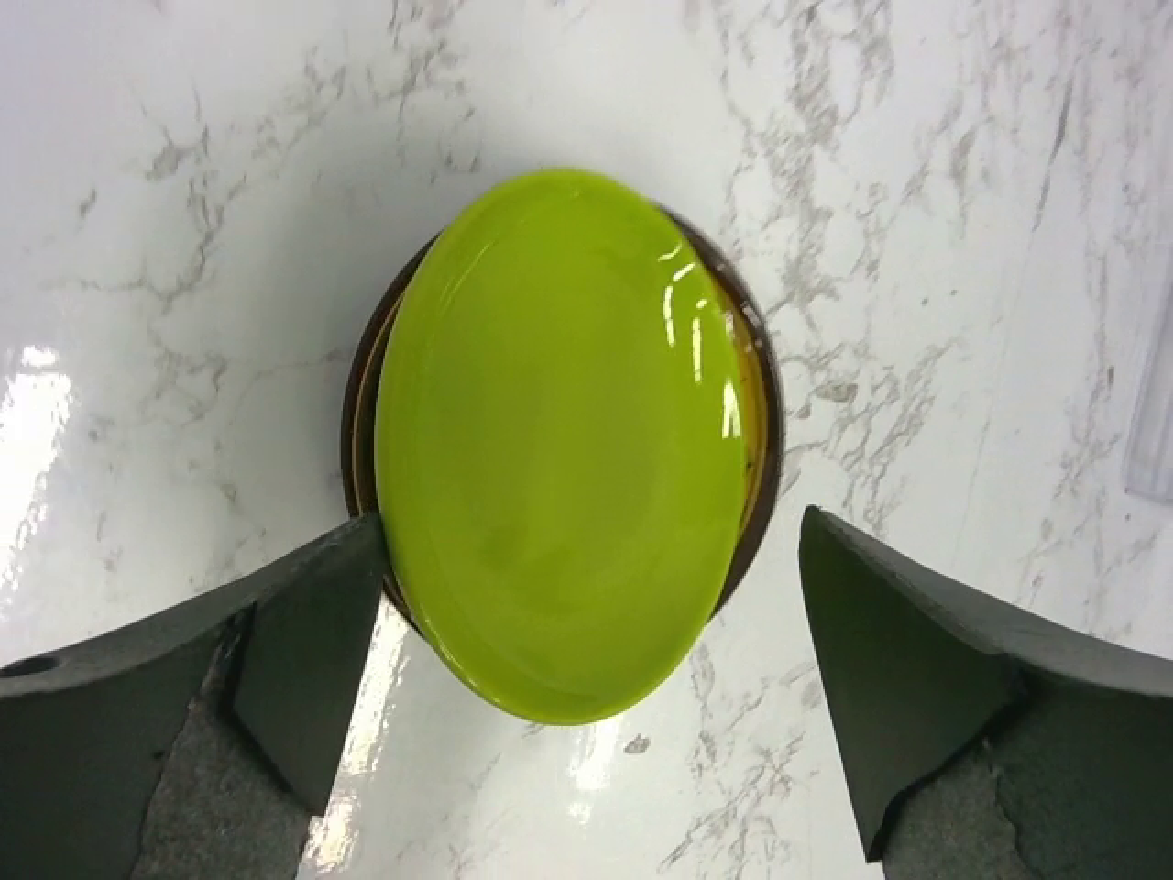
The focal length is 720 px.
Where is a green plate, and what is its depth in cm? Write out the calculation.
Position in the image: (559, 448)
Edges: (560, 171), (560, 723)
Size in pixels = 723 − 171 = 552 px
Real size ≈ 14.9 cm
Depth = focal length × real size ÷ size in pixels = 720 × 14.9 ÷ 552 = 19.4 cm
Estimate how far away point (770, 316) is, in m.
0.288
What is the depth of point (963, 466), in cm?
36.2
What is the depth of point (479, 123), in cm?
22.1
